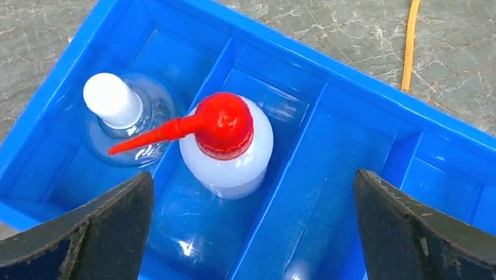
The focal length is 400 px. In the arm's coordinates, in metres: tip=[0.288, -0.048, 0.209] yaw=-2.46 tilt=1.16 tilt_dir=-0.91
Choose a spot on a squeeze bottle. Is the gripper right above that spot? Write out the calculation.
Squeeze bottle: at (227, 156)
Spot straight below the gripper: (244, 217)
Gap right in the image ≈ -0.012 m
Gap up in the image ≈ 0.024 m
Image right, in the arm's axes = (cos(yaw), sin(yaw)) = (cos(-2.46), sin(-2.46)) = (-0.777, -0.630)
Image up, in the arm's axes = (-sin(yaw), cos(yaw)) = (0.630, -0.777)
Move = gap right × image right + gap up × image up = -0.012 × (-0.777, -0.630) + 0.024 × (0.630, -0.777) = (0.024, -0.011) m
New position = tip + move = (0.288, -0.048) + (0.024, -0.011) = (0.312, -0.059) m
Distance to move = √(0.024² + (-0.011)²) = 0.026 m
Lined up (within 0.02 m)? 0.026 ≥ 0.02, so no
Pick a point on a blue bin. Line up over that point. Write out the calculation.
Blue bin: at (50, 141)
Spot straight below the gripper: (244, 217)
Gap right in the image ≈ -0.143 m
Gap up in the image ≈ 0.049 m
Image right, in the arm's axes = (cos(yaw), sin(yaw)) = (cos(-2.46), sin(-2.46)) = (-0.777, -0.630)
Image up, in the arm's axes = (-sin(yaw), cos(yaw)) = (0.630, -0.777)
Move = gap right × image right + gap up × image up = -0.143 × (-0.777, -0.630) + 0.049 × (0.630, -0.777) = (0.142, 0.052) m
New position = tip + move = (0.288, -0.048) + (0.142, 0.052) = (0.430, 0.004) m
Distance to move = √(0.142² + 0.052²) = 0.151 m
Already lined up (within 0.02 m)? 0.151 ≥ 0.02, so no
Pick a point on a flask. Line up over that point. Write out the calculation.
Flask: at (126, 111)
Spot straight below the gripper: (244, 217)
Gap right in the image ≈ -0.080 m
Gap up in the image ≈ 0.062 m
Image right, in the arm's axes = (cos(yaw), sin(yaw)) = (cos(-2.46), sin(-2.46)) = (-0.777, -0.630)
Image up, in the arm's axes = (-sin(yaw), cos(yaw)) = (0.630, -0.777)
Move = gap right × image right + gap up × image up = -0.080 × (-0.777, -0.630) + 0.062 × (0.630, -0.777) = (0.101, 0.002) m
New position = tip + move = (0.288, -0.048) + (0.101, 0.002) = (0.389, -0.046) m
Distance to move = √(0.101² + 0.002²) = 0.101 m
Already lined up (within 0.02 m)? 0.101 ≥ 0.02, so no
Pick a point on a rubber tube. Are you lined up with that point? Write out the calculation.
Rubber tube: at (414, 9)
Spot straight below the gripper: (244, 217)
Gap right in the image ≈ 0.167 m
Gap up in the image ≈ 0.201 m
Image right, in the arm's axes = (cos(yaw), sin(yaw)) = (cos(-2.46), sin(-2.46)) = (-0.777, -0.630)
Image up, in the arm's axes = (-sin(yaw), cos(yaw)) = (0.630, -0.777)
Move = gap right × image right + gap up × image up = 0.167 × (-0.777, -0.630) + 0.201 × (0.630, -0.777) = (-0.003, -0.261) m
New position = tip + move = (0.288, -0.048) + (-0.003, -0.261) = (0.285, -0.309) m
Distance to move = √((-0.003)² + (-0.261)²) = 0.261 m
Lined up (within 0.02 m)? 0.261 ≥ 0.02, so no
